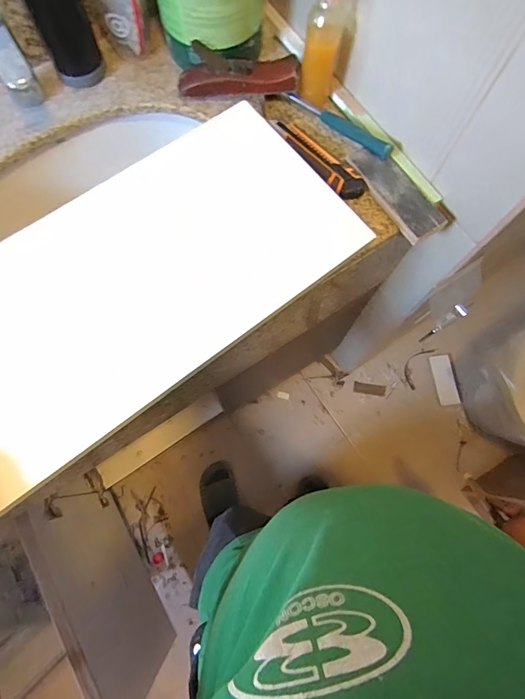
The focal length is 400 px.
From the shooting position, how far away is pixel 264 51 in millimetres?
719

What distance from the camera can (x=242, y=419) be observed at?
4.431 ft

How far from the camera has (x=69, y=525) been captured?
0.861 meters

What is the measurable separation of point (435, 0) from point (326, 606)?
0.627 m

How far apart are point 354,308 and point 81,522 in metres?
1.025

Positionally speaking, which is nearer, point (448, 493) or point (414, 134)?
point (414, 134)

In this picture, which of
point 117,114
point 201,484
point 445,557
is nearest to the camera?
point 445,557

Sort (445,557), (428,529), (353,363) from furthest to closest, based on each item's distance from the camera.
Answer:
(353,363)
(428,529)
(445,557)

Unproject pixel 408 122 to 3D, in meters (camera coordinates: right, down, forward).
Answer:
(0.216, -0.337, 0.586)

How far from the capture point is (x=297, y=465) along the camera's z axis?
136.9 cm

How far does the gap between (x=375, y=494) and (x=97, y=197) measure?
0.569m

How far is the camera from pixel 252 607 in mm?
289

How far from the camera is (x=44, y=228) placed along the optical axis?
0.603 metres

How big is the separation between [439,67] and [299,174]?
0.702ft

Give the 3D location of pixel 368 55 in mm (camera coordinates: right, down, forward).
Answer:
(156, -433, 582)

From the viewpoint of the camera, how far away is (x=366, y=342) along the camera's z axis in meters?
1.120

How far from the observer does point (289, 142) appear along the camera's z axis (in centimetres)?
62.6

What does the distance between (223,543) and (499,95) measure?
0.697 m

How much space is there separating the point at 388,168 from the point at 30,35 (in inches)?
23.97

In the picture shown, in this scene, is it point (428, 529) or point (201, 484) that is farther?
point (201, 484)

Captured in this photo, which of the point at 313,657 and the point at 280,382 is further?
the point at 280,382

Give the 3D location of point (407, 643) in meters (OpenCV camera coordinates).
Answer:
(0.074, 0.150, 0.201)

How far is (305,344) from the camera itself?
1.426 meters
